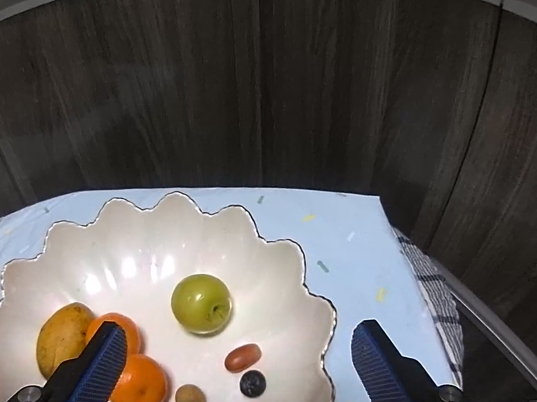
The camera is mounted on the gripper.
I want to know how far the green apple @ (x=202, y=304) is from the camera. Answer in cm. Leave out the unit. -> 25.7
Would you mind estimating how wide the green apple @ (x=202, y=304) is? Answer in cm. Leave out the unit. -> 4.7
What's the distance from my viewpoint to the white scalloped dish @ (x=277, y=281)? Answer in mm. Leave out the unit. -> 270
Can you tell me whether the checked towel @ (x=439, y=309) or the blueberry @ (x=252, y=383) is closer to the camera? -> blueberry
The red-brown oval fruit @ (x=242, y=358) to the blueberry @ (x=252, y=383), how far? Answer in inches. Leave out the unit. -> 1.0
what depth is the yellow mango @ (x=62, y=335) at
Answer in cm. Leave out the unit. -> 24.2
